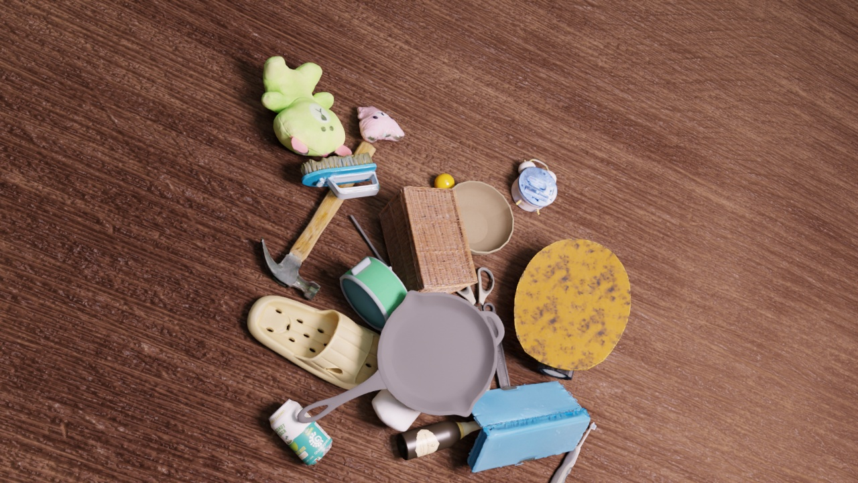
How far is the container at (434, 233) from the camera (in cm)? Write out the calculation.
Edges: (409, 186), (441, 292)
True size across the view ≈ 20.1 cm
Apparent size = √((441 − 409)² + (292 − 186)²) = 111 px
Focal length ≈ 620 px
Depth = focal length × true size / apparent size = 620 × 20.1 / 111 = 112.3 cm
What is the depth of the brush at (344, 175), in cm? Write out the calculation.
Edges: (301, 182), (375, 173)
True size across the view ≈ 13.6 cm
Apparent size = √((375 − 301)² + (182 − 173)²) = 75 px
Depth = focal length × true size / apparent size = 620 × 13.6 / 75 = 112.4 cm
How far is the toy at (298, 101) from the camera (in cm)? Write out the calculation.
Edges: (280, 56), (313, 156)
True size across the view ≈ 19.8 cm
Apparent size = √((313 − 280)² + (156 − 56)²) = 105 px
Depth = focal length × true size / apparent size = 620 × 19.8 / 105 = 116.9 cm
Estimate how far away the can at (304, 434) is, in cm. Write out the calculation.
Edges: (278, 408), (323, 456)
True size across the view ≈ 10.5 cm
Apparent size = √((323 − 278)² + (456 − 408)²) = 66 px
Depth = focal length × true size / apparent size = 620 × 10.5 / 66 = 98.6 cm
